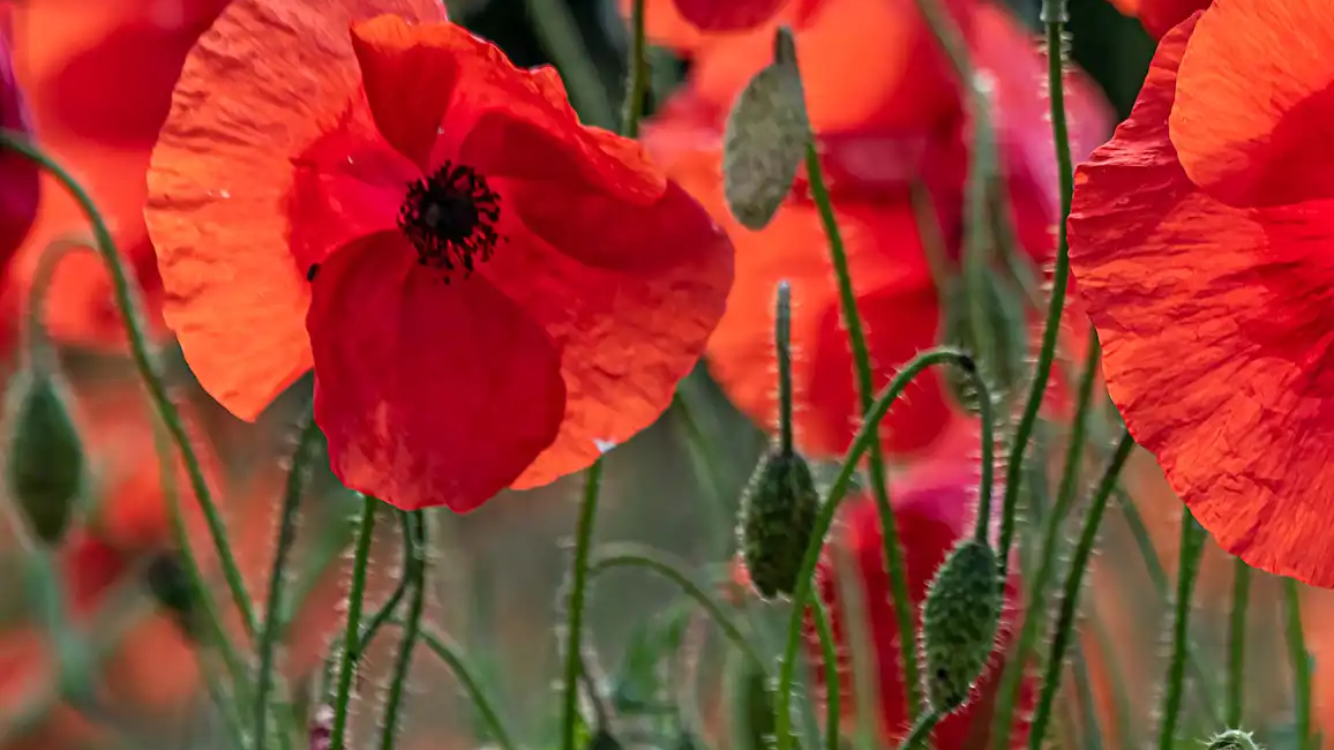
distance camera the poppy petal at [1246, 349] 43.6 centimetres
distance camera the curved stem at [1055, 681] 45.6 centimetres
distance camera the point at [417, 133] 45.7 centimetres
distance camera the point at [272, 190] 46.0 centimetres
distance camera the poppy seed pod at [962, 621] 44.6 centimetres
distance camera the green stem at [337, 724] 45.5 centimetres
